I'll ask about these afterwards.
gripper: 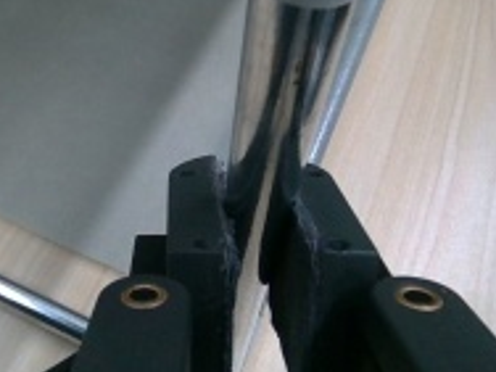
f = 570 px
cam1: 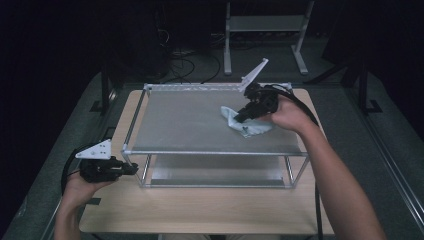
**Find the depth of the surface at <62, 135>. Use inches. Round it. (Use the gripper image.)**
about 9 inches

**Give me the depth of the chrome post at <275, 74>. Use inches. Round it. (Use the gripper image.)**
about 3 inches

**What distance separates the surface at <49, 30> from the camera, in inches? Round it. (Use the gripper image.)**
about 11 inches

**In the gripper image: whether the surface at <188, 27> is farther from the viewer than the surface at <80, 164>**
yes

